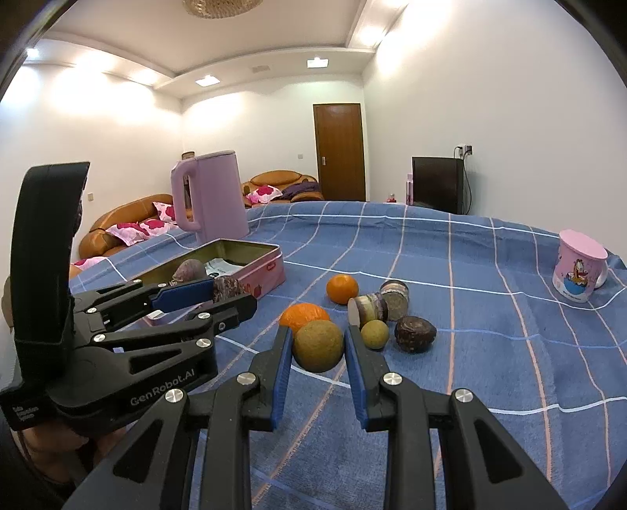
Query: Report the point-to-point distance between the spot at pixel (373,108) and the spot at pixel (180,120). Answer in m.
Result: 3.66 m
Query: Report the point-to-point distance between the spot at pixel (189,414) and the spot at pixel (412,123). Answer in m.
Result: 2.82 m
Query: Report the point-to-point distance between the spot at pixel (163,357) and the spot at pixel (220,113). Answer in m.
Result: 4.98 m
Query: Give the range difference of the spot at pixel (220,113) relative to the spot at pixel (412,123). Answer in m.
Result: 1.53 m
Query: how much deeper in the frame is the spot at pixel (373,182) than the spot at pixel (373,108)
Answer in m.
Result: 0.76 m
